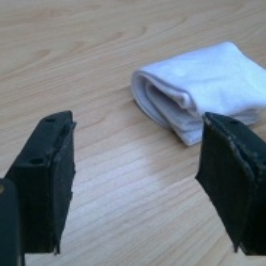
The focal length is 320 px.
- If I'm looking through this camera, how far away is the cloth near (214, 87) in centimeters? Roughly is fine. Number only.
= 21
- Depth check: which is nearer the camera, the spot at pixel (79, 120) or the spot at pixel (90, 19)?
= spot at pixel (79, 120)
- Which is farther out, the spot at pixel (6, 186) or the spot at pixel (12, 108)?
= spot at pixel (12, 108)
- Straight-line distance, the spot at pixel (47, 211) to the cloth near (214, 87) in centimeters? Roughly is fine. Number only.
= 17
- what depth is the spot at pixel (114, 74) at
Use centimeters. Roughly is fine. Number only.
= 28
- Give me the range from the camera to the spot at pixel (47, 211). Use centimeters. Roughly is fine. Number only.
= 7
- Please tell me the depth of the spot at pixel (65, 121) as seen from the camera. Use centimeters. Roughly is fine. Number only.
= 9
